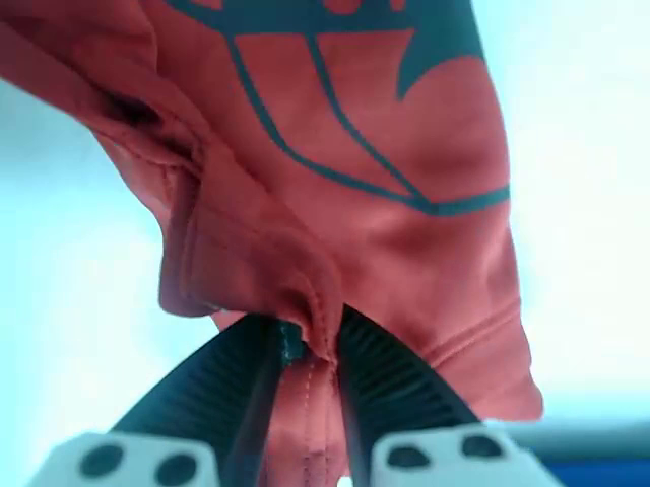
> Looking at this photo, is the spot at (x=168, y=338) farther from the camera than the spot at (x=571, y=114)?
Yep.
> At what distance from the camera does the red shirt at (x=385, y=232) appear?
Approx. 13.7 cm.
> Compare the depth of the spot at (x=429, y=49) and the spot at (x=458, y=338). Which is farther?
The spot at (x=458, y=338).
> How far back from the lens is the spot at (x=312, y=297)?
Approx. 12.7 cm.
> Camera-to-spot at (x=635, y=62) range?
Approx. 12.9 cm.
> I'd like the distance from the camera to the spot at (x=468, y=195).
Approx. 13.2 cm.
